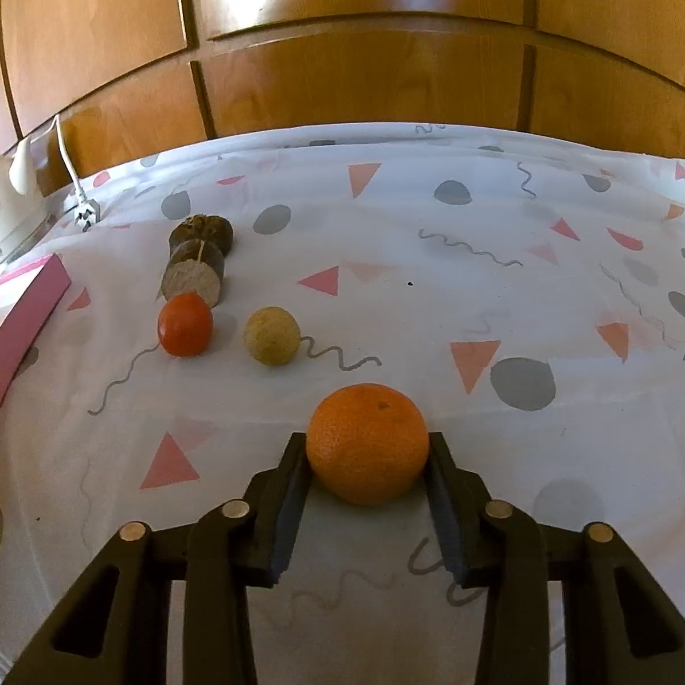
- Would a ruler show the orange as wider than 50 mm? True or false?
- false
